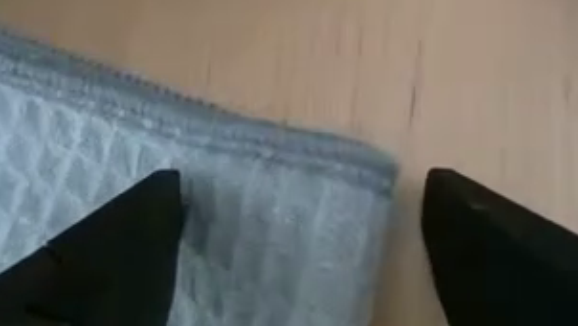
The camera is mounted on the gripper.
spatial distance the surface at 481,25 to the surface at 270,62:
42 millimetres
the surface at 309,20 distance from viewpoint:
125 millimetres
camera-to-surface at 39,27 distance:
128 millimetres
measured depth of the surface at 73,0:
130 millimetres
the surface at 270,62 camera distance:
123 millimetres
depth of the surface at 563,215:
112 millimetres
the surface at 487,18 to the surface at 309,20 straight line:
35 millimetres
